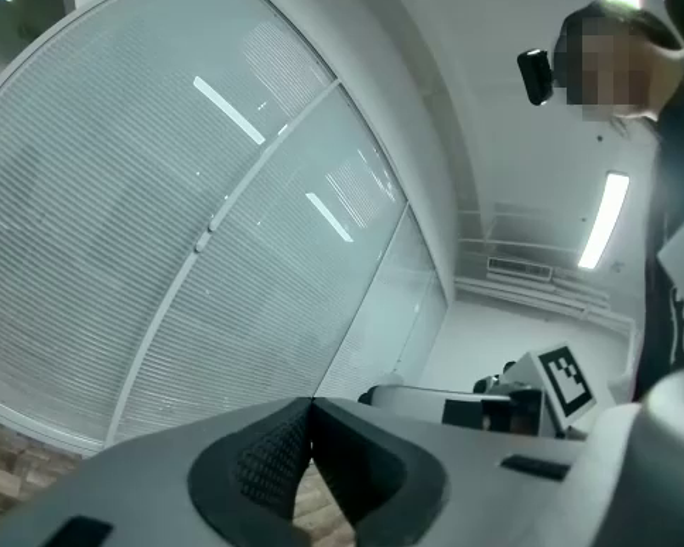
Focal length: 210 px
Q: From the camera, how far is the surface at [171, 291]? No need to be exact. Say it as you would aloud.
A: seven hundred fifty-three millimetres
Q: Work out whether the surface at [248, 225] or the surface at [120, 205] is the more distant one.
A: the surface at [248, 225]
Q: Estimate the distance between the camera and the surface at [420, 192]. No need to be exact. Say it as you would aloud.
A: two thousand three hundred fifty-eight millimetres
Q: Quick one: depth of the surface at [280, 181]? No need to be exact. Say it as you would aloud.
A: one thousand one hundred twenty-three millimetres
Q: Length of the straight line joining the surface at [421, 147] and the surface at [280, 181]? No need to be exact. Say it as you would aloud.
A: two thousand one millimetres
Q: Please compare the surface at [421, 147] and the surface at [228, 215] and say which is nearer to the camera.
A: the surface at [228, 215]
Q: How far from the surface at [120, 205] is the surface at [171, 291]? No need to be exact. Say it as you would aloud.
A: four hundred thirty-two millimetres
